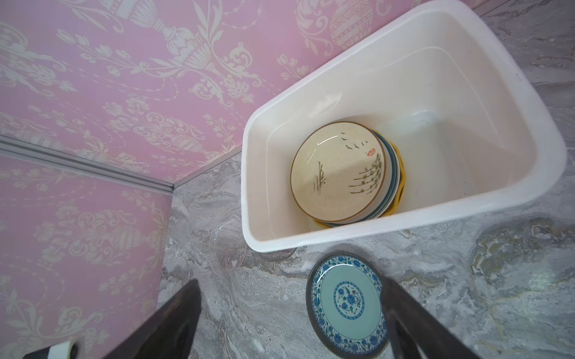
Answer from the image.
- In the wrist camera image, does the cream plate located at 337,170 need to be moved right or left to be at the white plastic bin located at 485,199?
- Right.
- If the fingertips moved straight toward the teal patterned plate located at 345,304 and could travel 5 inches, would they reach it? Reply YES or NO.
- NO.
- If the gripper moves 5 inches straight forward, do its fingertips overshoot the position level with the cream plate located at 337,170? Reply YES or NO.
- NO.
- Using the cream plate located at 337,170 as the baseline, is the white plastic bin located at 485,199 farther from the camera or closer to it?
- Closer.
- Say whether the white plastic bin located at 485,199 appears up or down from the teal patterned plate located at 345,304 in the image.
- Up.
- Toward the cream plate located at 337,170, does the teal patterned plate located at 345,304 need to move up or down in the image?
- Up.
